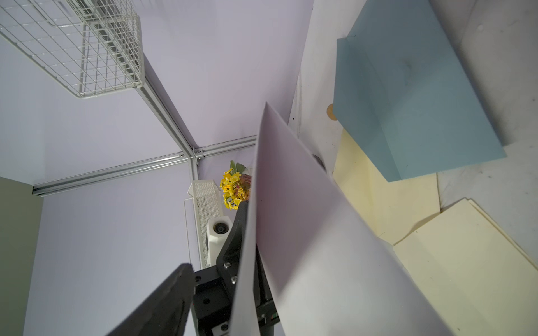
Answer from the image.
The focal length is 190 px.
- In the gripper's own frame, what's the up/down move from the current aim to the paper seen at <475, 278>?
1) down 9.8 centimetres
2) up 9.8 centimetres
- 1
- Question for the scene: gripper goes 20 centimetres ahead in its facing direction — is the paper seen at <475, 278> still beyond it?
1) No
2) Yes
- 1
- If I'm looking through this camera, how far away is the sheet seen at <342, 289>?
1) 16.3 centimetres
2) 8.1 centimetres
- 2
